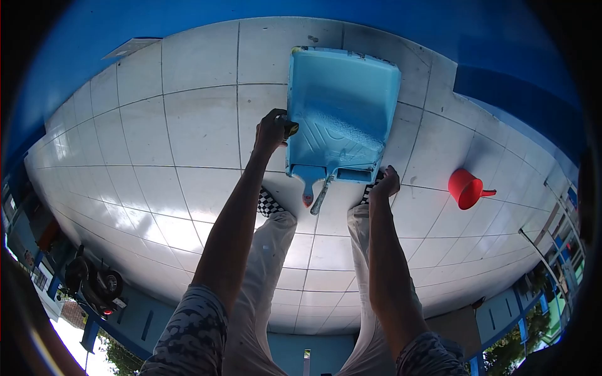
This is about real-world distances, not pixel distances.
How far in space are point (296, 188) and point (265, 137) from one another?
1.202ft

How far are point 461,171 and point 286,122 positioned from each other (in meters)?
0.767

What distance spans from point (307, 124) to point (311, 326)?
217.4 centimetres

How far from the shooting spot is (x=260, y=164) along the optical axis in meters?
0.380

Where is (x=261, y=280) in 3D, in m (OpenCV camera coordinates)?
(-0.101, 0.229, 0.483)

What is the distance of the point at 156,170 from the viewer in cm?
69.2

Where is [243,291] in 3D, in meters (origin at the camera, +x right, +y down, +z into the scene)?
(-0.137, 0.239, 0.427)

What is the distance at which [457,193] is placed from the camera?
0.658 meters

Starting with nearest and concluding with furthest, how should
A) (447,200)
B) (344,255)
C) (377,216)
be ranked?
(377,216) < (447,200) < (344,255)

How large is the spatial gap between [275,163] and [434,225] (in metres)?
0.834

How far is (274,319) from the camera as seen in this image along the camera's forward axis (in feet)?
5.593

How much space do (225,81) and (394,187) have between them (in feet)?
1.936

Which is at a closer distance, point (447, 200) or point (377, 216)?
point (377, 216)

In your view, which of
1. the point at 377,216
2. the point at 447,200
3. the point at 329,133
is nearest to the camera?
the point at 377,216

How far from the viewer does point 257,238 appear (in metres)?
0.599

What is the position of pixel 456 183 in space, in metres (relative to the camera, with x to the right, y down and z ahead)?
(0.702, -0.057, 0.640)

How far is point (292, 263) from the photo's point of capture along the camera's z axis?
3.391 feet

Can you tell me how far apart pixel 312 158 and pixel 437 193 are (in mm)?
580

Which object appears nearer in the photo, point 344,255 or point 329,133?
point 329,133

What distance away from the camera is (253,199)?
351 millimetres

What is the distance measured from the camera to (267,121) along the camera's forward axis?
0.439 metres

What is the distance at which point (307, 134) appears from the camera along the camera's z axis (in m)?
0.555

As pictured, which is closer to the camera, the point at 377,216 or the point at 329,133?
the point at 377,216
